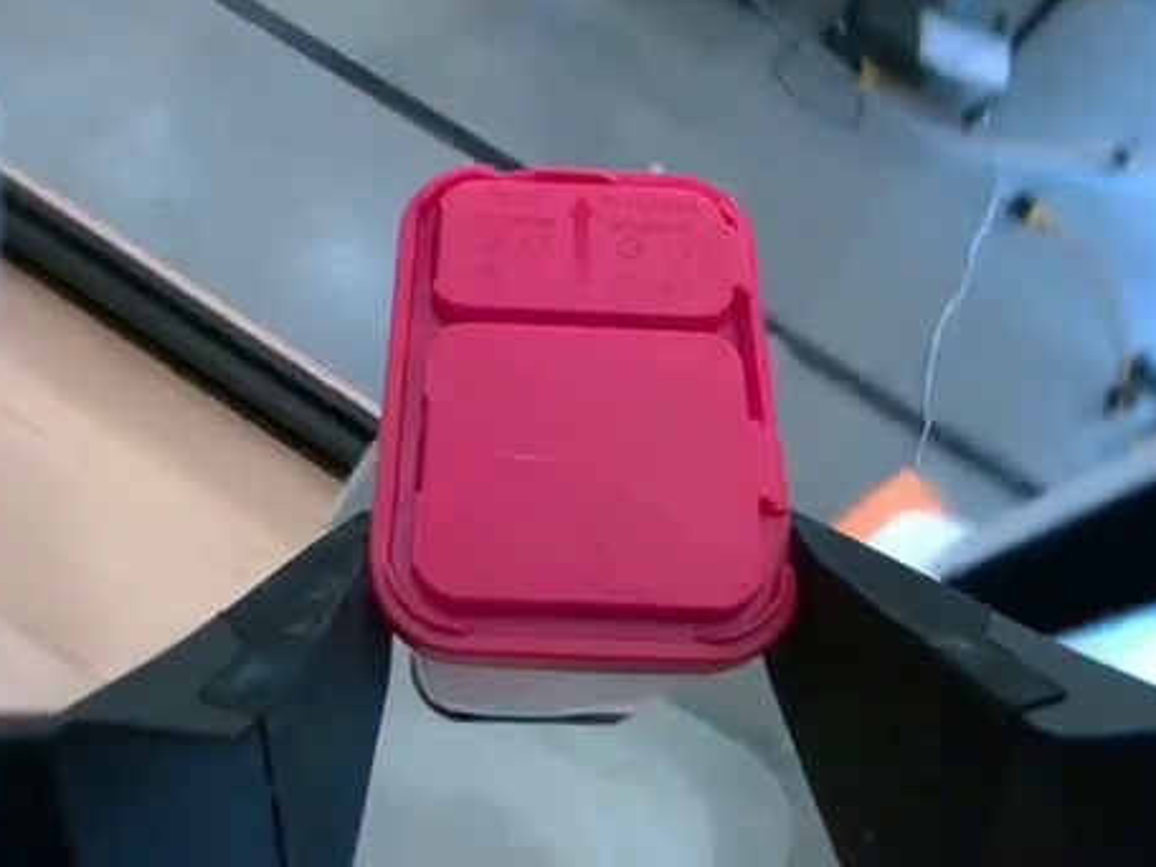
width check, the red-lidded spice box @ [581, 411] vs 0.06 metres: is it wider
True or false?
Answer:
False.
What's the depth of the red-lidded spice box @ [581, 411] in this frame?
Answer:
About 9.1 centimetres.
